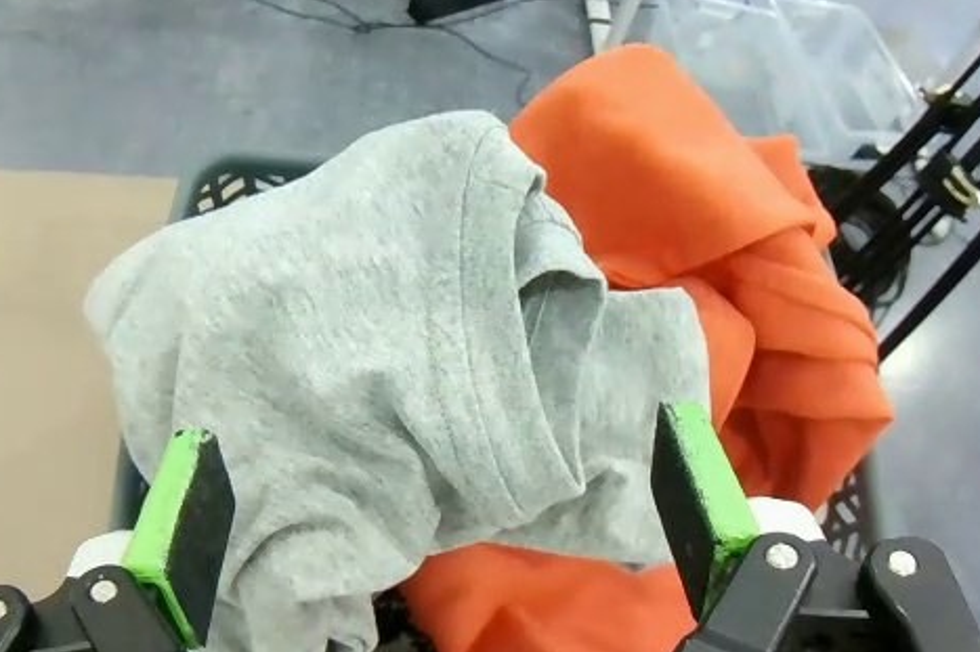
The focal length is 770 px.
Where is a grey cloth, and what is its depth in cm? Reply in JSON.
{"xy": [412, 361], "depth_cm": 19.2}
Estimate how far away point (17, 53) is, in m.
1.606
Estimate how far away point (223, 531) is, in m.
0.127
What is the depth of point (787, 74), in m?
1.870
